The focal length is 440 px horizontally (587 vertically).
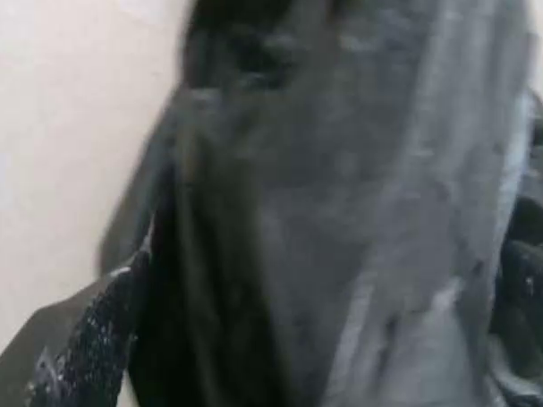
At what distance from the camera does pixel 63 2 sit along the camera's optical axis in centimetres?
26.3

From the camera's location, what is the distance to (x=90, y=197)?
27.2cm

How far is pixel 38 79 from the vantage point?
0.852ft

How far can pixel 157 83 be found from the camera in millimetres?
282

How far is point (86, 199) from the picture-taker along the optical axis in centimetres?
27.1

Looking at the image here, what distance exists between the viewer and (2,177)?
0.255 meters

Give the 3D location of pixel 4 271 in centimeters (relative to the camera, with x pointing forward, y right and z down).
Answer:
(25.8, -15.4, 3.0)

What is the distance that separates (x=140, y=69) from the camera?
27.7cm

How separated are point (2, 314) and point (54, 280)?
0.031m

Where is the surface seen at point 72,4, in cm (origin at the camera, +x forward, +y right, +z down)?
(26.5, -11.7, -8.8)

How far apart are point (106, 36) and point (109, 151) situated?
5.2 centimetres

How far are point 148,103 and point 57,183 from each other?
65 millimetres

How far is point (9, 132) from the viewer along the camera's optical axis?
0.256 metres

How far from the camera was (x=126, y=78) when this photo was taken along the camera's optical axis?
275 mm

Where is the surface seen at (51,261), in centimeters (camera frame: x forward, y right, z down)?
(26.6, -13.1, 2.6)
